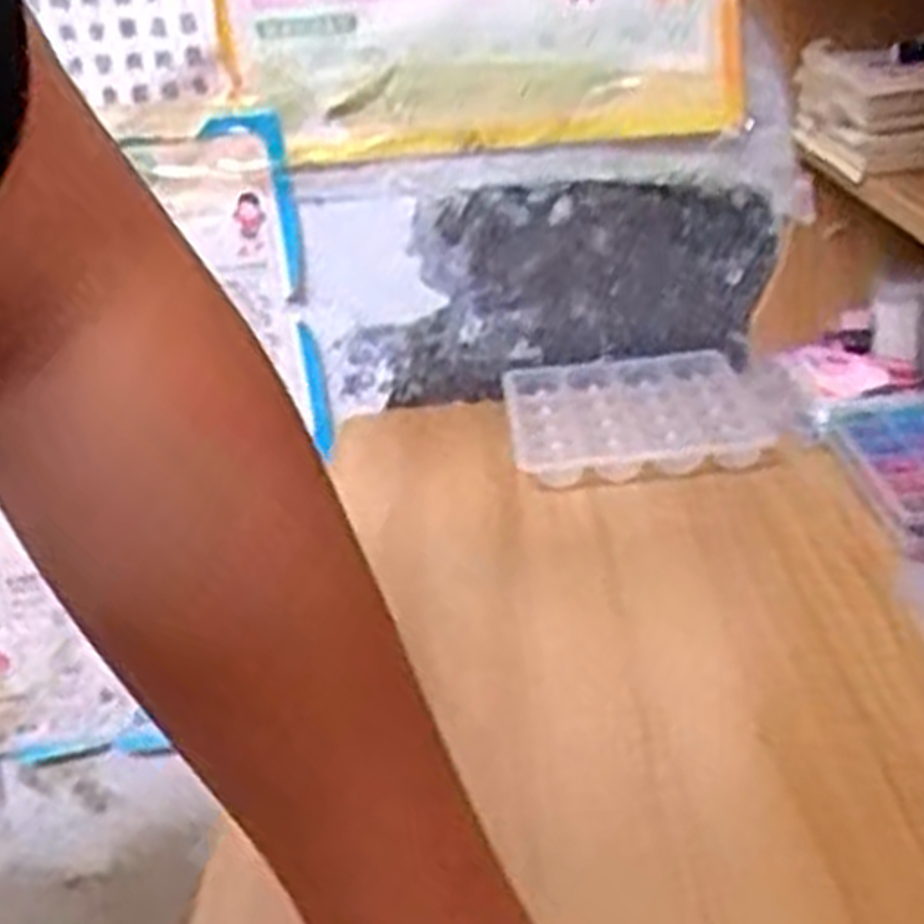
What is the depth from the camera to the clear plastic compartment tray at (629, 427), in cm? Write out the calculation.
Opposite edges: (510, 431), (789, 404)
Actual size across the view ≈ 20.1 cm
Size in pixels = √((789 − 510)² + (431 − 404)²) = 280 px
Focal length ≈ 1370 px
Distance = focal length × actual size / size in pixels = 1370 × 20.1 / 280 = 98.3 cm
